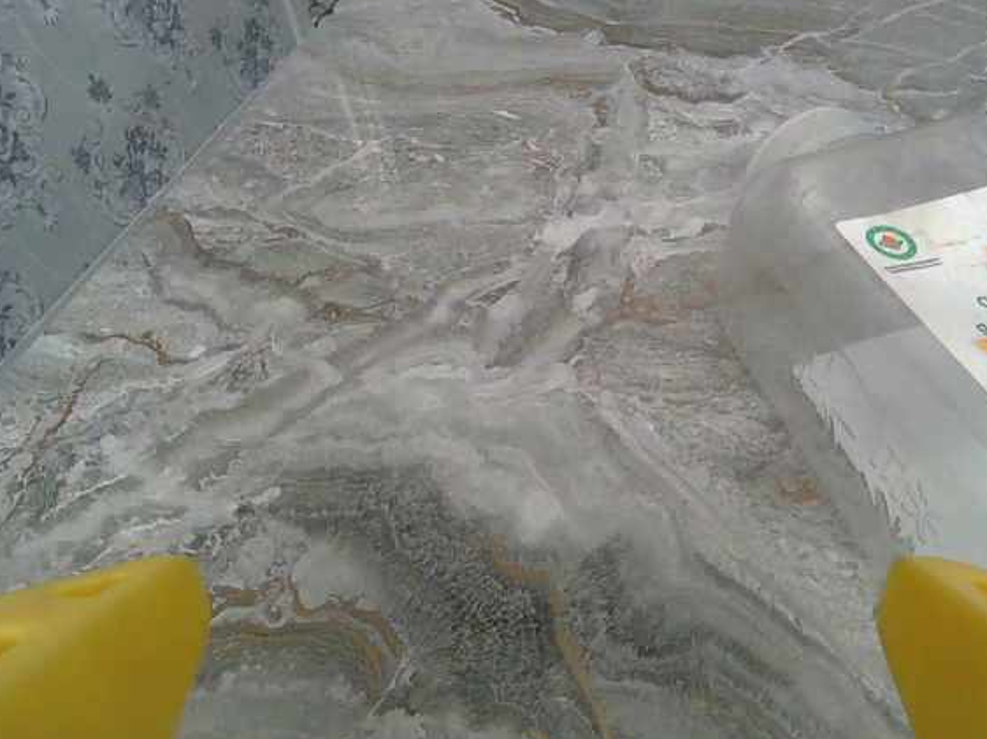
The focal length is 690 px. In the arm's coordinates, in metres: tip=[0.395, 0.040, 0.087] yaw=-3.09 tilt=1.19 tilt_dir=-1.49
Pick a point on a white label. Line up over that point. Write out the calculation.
White label: pixel (945, 322)
Where the gripper would land: (559, 726)
Error right in the picture ≈ 0.081 m
Error up in the picture ≈ 0.059 m
Picture right, in the arm's axes = (cos(yaw), sin(yaw)) = (cos(-3.09), sin(-3.09)) = (-0.999, -0.052)
Picture up, in the arm's axes = (-sin(yaw), cos(yaw)) = (0.052, -0.999)
Move = error right * picture right + error up * picture up = 0.081 * (-0.999, -0.052) + 0.059 * (0.052, -0.999) = (-0.078, -0.063) m
Target = tip + move = (0.395, 0.040) + (-0.078, -0.063) = (0.317, -0.023) m
Length of the move = sqrt((-0.078)^2 + (-0.063)^2) = 0.100 m
Already lined up (within 0.02 m)? 0.100 >= 0.02, so no
